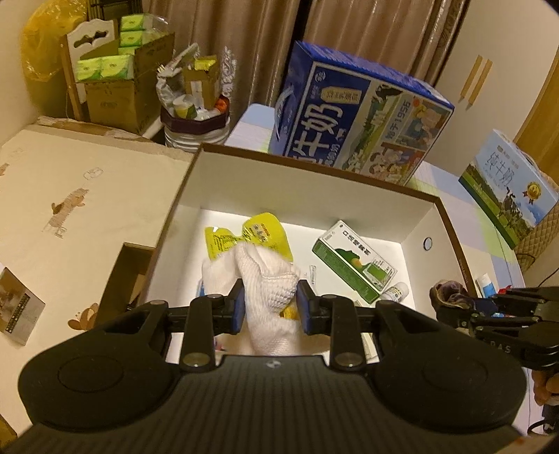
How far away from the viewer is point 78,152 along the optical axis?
0.79 meters

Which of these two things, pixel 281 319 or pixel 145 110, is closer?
pixel 281 319

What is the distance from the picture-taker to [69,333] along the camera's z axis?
0.42m

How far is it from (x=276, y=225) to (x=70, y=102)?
126.2 centimetres

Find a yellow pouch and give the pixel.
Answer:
[252, 236]

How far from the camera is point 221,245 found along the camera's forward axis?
1.085 ft

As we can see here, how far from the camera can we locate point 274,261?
153 mm

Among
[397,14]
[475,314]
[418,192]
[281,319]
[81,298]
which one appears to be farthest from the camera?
[397,14]

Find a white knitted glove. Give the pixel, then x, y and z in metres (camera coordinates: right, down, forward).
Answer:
(266, 286), at (-0.004, 0.035, 0.139)

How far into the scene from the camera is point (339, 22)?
3.507ft

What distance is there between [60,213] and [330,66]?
826mm

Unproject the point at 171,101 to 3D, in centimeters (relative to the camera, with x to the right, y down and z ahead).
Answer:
(-40.9, -48.5, 91.7)

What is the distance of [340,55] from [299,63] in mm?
67

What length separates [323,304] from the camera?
0.340 feet

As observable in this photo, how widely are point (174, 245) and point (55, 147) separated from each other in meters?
1.06

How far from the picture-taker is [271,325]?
0.13 m

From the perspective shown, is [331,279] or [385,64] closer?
[331,279]

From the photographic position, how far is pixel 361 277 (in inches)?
12.77

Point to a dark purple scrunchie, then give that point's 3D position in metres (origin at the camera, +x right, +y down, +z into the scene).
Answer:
(451, 297), at (0.176, 0.075, 0.206)

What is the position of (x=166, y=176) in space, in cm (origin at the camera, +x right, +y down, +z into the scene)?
(-35.0, -14.9, 80.2)

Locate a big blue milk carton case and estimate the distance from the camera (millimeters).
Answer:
(353, 115), 355 millimeters
